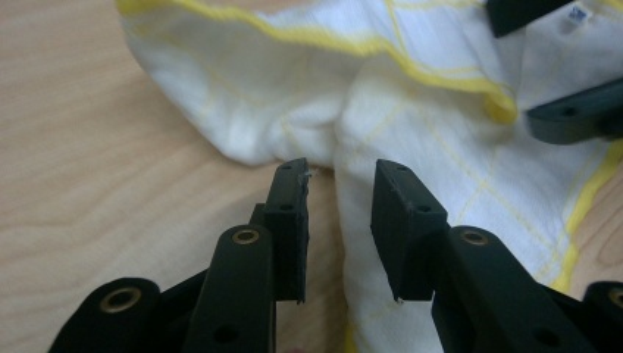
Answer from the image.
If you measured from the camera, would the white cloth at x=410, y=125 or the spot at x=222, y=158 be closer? the white cloth at x=410, y=125
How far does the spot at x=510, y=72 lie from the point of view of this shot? 0.139 metres
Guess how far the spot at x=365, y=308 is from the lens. 0.093 metres
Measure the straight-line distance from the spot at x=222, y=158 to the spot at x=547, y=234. 0.124 metres
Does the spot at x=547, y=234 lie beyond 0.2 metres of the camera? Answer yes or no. no
